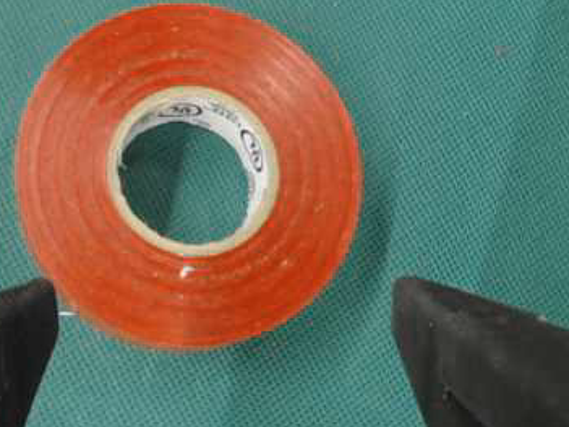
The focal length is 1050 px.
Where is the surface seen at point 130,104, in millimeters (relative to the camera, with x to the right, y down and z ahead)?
(-32, -23, 222)

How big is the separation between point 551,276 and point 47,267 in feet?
0.40

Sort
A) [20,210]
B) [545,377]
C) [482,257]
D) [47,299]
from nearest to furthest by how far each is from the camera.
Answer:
[545,377] < [47,299] < [20,210] < [482,257]

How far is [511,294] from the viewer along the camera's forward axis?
25.4cm

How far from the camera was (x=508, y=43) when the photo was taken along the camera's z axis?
267mm

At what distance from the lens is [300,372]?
0.24 m

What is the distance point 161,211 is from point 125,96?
3.0cm

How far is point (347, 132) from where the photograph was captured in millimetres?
232

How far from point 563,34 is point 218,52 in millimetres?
95

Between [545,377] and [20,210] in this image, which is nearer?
[545,377]

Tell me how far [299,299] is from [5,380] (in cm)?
9.9

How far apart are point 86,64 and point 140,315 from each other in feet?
0.18

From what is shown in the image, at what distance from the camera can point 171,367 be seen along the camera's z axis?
0.758 feet

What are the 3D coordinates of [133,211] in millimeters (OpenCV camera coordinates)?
(-34, 0, 237)

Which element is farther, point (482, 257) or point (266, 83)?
point (482, 257)

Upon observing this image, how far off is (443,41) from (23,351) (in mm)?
157

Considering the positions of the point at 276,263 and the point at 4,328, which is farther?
the point at 276,263

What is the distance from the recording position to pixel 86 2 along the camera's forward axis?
0.24 m

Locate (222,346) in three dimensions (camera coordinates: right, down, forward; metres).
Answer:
(-0.014, 0.030, 0.234)

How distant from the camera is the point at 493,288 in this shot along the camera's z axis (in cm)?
25.3

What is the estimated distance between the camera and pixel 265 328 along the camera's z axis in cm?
21.9

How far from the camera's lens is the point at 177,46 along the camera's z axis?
227 mm

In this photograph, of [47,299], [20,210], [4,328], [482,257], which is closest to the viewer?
[4,328]
